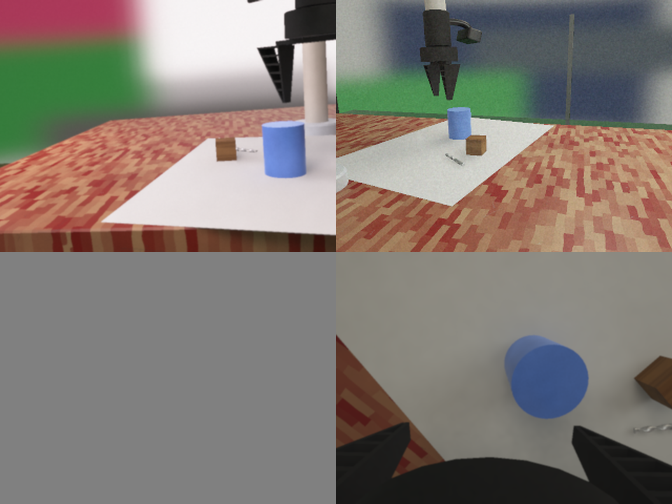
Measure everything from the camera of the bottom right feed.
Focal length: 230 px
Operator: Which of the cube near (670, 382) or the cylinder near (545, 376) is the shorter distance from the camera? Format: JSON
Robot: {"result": "cylinder"}
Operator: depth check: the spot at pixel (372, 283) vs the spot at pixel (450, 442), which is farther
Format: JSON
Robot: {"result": "spot at pixel (450, 442)"}
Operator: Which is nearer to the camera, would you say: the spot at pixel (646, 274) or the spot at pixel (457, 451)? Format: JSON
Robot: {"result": "spot at pixel (646, 274)"}
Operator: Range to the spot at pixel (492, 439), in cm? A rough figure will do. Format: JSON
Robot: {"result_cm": 22}
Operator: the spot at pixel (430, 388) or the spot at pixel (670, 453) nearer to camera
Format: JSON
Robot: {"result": "spot at pixel (430, 388)"}
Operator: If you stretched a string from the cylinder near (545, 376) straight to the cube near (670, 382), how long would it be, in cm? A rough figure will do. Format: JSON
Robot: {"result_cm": 11}
